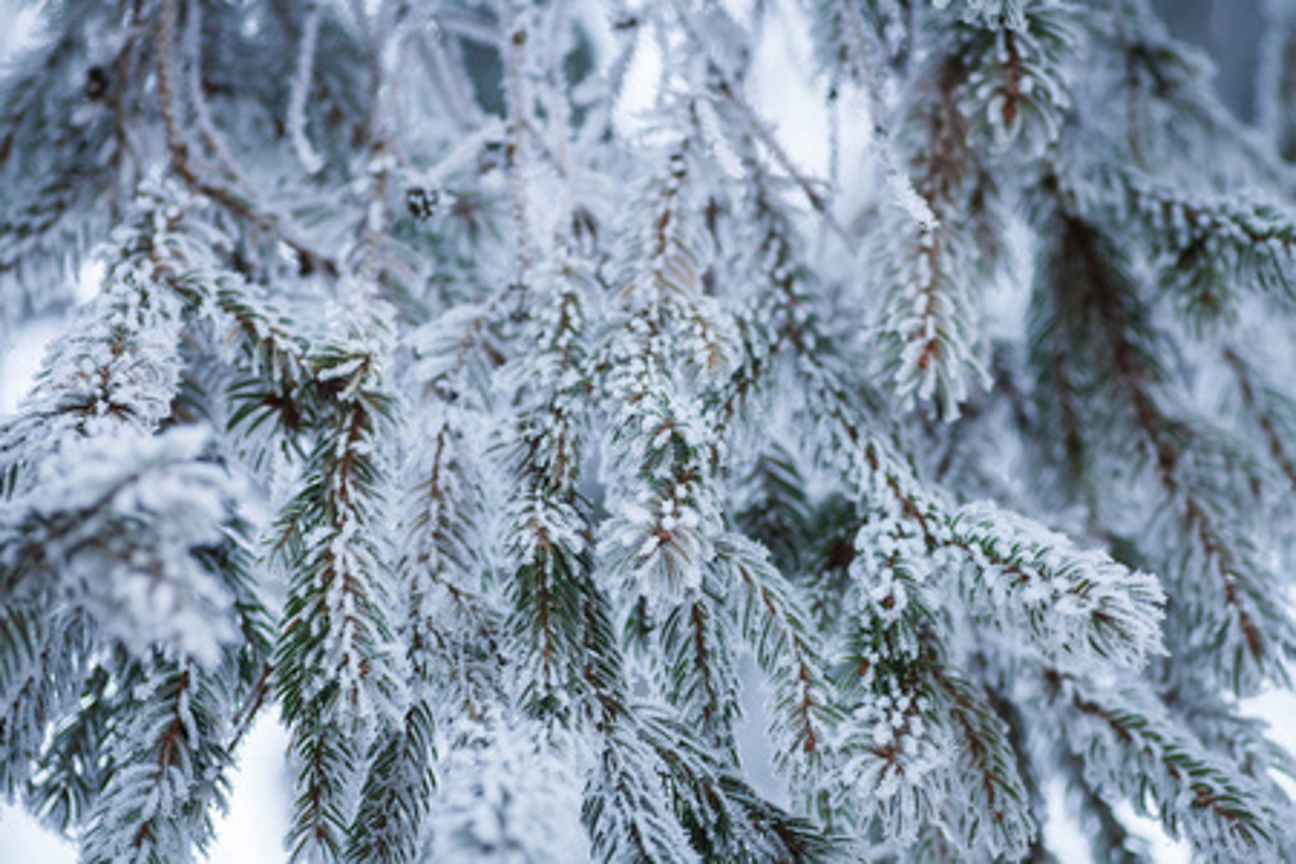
**Question:** Along the viewing direction, how far away is the hanging sprig at (663,404), in centimeters? Format: JSON
**Answer:** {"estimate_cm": 38}

